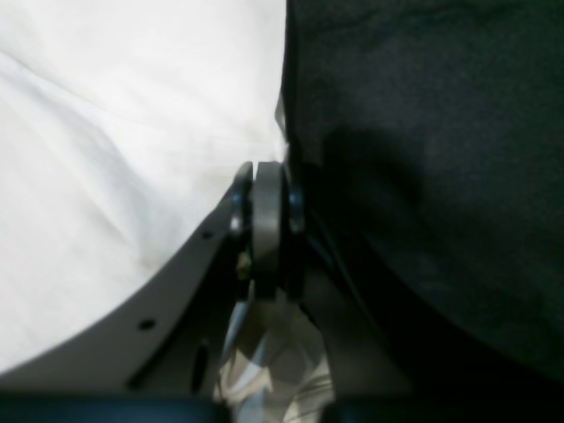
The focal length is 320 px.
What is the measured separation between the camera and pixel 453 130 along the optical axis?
0.436ft

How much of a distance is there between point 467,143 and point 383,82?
4.3 cm

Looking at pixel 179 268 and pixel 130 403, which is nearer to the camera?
pixel 130 403

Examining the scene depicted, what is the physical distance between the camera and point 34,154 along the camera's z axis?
0.506 ft

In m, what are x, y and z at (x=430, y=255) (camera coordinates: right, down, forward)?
(0.068, 0.020, 0.150)

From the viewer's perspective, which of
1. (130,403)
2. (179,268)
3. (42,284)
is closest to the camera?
(130,403)

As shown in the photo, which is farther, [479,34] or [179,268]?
[479,34]

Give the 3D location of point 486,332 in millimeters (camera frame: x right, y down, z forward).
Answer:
(100, 59, 159)

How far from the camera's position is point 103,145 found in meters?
0.148

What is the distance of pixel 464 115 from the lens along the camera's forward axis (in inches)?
5.14

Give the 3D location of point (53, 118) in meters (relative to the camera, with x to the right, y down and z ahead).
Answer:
(-0.106, -0.043, 0.147)

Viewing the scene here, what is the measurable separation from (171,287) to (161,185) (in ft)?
0.315

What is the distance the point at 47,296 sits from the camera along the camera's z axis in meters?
0.182

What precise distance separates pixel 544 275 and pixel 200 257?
0.157 metres

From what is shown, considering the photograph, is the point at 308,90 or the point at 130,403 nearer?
the point at 130,403

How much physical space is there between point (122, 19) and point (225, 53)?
0.045 m

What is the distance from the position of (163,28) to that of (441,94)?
0.115 m

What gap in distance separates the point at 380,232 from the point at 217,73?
100 millimetres

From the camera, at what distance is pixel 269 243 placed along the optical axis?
9.0 cm

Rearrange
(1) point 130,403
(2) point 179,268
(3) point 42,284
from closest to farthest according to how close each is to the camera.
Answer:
(1) point 130,403 → (2) point 179,268 → (3) point 42,284

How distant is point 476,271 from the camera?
0.150m

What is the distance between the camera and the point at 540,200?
0.452 ft

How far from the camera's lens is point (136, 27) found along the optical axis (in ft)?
0.427
